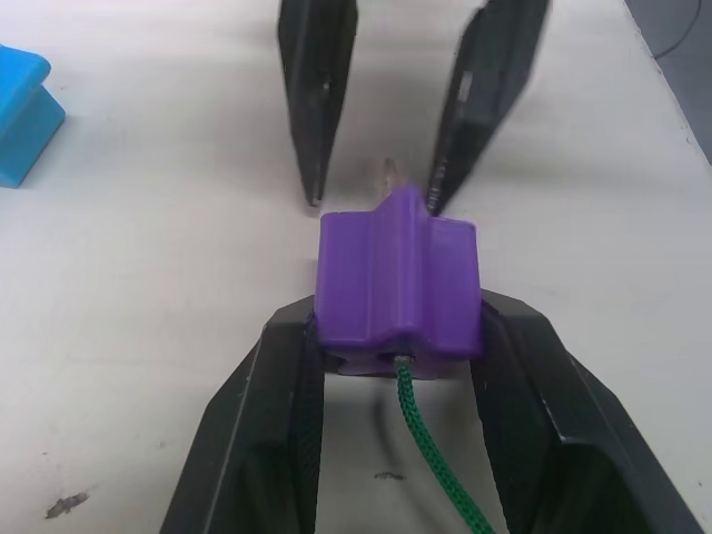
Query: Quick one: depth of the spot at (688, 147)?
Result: Approx. 5.4 inches
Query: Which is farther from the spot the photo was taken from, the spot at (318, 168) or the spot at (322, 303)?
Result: The spot at (318, 168)
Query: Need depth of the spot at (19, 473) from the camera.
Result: Approx. 3.4 inches
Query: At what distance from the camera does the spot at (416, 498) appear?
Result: Approx. 3.3 inches
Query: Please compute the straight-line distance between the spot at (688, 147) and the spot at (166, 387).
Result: Approx. 6.5 inches
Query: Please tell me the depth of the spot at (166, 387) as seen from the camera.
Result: Approx. 3.7 inches
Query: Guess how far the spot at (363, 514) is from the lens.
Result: Approx. 3.3 inches
